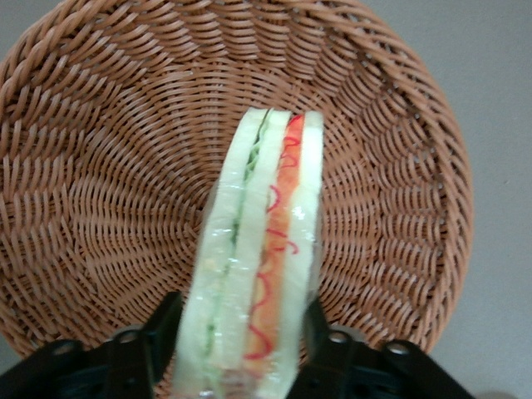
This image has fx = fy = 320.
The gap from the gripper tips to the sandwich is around 3.4 centimetres.
